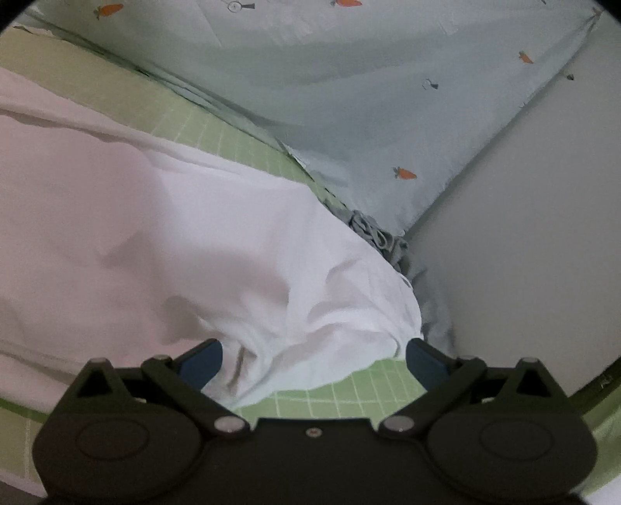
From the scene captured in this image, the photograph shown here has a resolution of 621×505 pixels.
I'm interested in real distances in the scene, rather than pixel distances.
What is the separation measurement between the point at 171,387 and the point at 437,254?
2.538ft

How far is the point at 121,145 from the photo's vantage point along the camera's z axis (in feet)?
0.86

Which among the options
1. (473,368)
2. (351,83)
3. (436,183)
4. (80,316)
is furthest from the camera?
(436,183)

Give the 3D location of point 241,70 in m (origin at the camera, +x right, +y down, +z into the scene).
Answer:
(-0.141, -0.388, 0.462)

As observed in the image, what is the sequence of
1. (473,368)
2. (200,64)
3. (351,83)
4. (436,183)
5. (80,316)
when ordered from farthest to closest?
1. (436,183)
2. (351,83)
3. (200,64)
4. (80,316)
5. (473,368)

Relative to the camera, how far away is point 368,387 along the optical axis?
323mm

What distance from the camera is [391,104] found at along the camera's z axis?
23.23 inches

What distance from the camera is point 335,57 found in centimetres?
47.5

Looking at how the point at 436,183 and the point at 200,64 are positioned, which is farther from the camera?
the point at 436,183

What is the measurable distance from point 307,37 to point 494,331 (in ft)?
2.44

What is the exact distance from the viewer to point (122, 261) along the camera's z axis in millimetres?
190

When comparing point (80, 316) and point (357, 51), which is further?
point (357, 51)

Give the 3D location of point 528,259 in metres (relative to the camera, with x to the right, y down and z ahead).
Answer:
(0.514, -0.017, 0.542)

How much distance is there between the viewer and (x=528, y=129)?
1.941 ft

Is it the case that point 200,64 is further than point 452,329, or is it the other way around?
point 452,329

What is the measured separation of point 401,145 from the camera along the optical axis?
0.68 meters

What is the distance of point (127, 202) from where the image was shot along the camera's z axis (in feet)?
0.74

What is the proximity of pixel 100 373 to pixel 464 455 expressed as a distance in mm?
99

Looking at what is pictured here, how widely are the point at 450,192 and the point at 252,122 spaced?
0.58 meters

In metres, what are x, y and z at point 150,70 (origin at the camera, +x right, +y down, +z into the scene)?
(-0.330, -0.396, 0.410)

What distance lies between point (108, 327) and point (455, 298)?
2.315 feet

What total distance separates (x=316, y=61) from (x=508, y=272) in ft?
2.09

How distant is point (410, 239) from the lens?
31.82 inches
